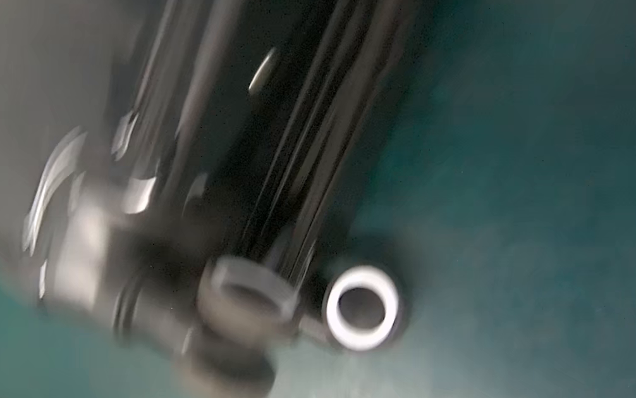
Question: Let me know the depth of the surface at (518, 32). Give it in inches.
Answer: 13.4 in.

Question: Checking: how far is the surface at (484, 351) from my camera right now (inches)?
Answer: 12.2 in.

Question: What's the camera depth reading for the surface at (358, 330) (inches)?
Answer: 11.6 in.

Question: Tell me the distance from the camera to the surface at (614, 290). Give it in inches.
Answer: 11.6 in.

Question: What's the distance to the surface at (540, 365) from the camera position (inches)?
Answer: 11.8 in.

